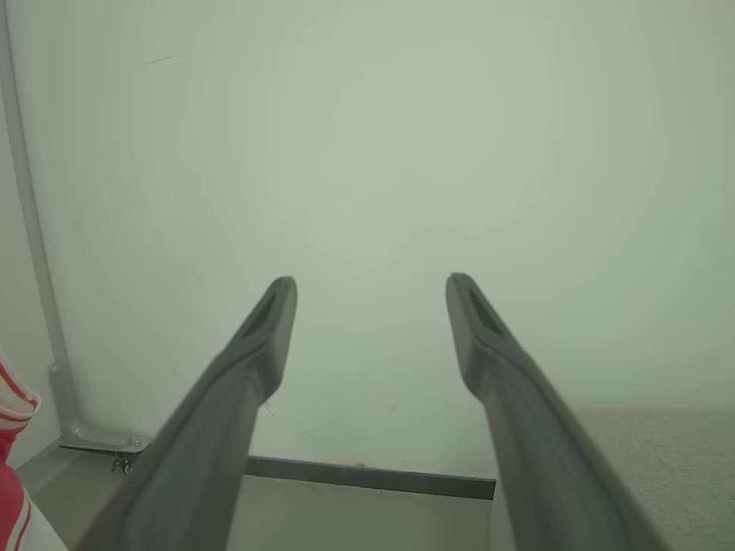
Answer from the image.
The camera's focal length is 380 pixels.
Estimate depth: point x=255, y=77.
680 millimetres
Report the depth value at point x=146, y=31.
691 millimetres
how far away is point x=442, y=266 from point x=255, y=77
469 millimetres
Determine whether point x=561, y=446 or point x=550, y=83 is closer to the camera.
point x=561, y=446
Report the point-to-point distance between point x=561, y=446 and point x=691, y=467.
440 millimetres
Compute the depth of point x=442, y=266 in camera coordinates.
689 millimetres
